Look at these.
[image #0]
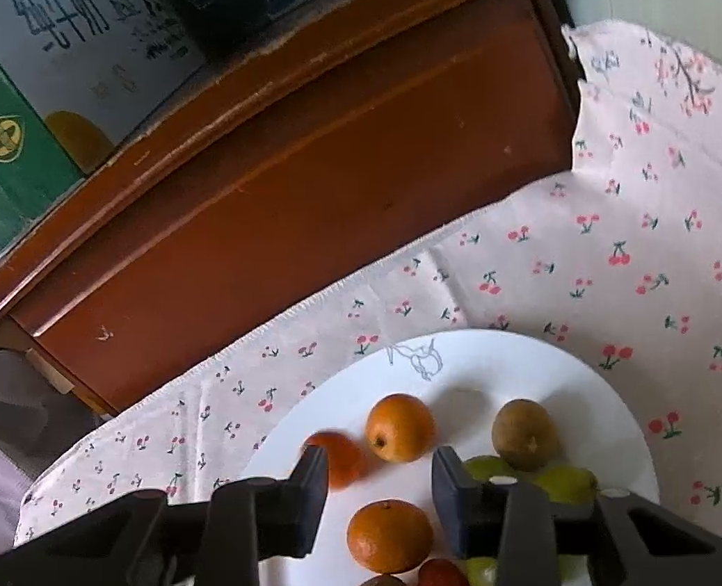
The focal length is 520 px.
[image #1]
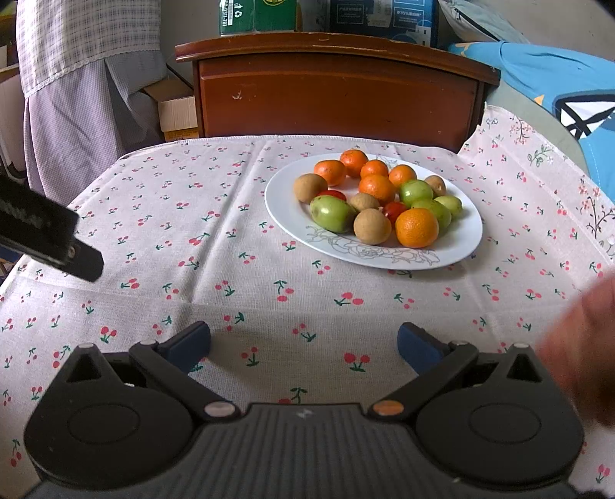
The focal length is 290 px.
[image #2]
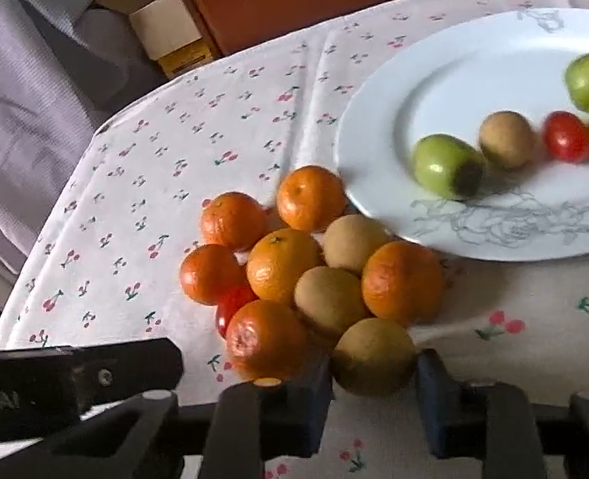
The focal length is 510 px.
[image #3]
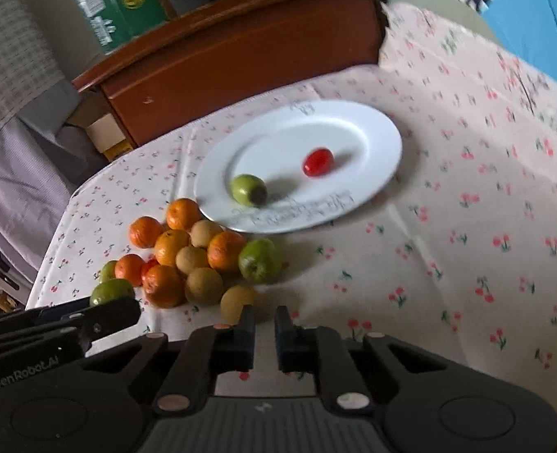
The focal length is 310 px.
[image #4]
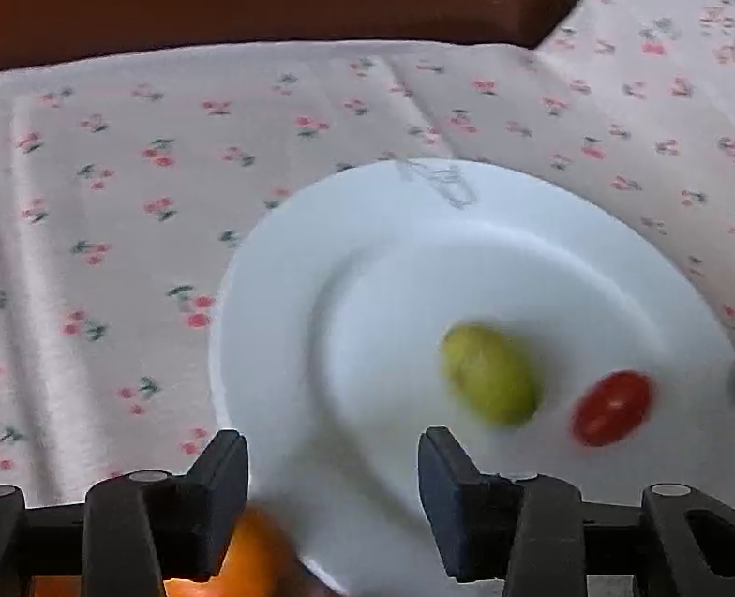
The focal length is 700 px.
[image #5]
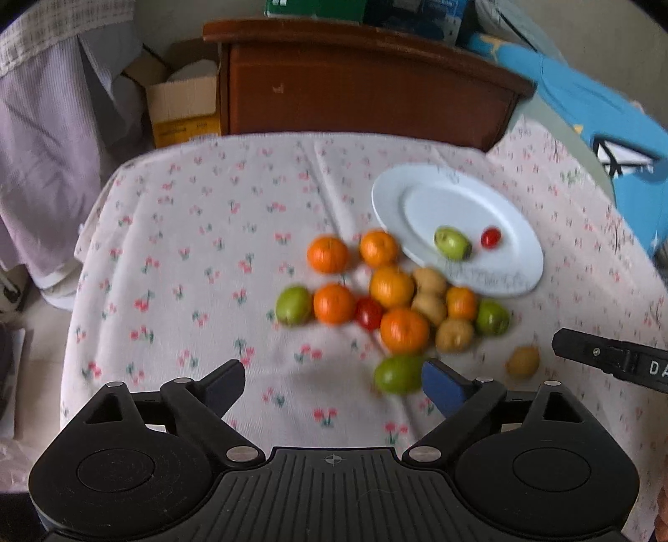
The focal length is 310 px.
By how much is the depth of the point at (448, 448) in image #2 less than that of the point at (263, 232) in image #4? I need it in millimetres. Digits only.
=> 154
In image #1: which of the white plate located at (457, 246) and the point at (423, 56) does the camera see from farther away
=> point at (423, 56)
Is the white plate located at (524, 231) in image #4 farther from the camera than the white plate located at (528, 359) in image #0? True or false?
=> true
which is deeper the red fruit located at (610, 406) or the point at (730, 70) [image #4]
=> point at (730, 70)
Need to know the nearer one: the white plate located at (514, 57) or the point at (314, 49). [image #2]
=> white plate located at (514, 57)
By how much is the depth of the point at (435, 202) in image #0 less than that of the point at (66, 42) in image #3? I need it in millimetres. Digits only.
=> 225
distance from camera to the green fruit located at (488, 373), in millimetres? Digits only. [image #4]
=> 219
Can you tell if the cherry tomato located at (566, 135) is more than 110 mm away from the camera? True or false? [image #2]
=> true
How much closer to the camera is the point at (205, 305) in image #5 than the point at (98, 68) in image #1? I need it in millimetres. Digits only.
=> 148
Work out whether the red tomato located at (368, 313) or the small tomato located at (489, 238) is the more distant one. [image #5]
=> small tomato
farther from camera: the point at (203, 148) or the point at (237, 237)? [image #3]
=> point at (203, 148)
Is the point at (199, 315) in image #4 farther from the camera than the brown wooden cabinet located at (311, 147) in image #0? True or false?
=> false
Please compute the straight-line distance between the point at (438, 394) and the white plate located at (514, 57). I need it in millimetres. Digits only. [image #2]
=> 240
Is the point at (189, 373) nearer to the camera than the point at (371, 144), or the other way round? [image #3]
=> point at (189, 373)
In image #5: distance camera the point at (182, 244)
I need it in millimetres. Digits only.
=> 241
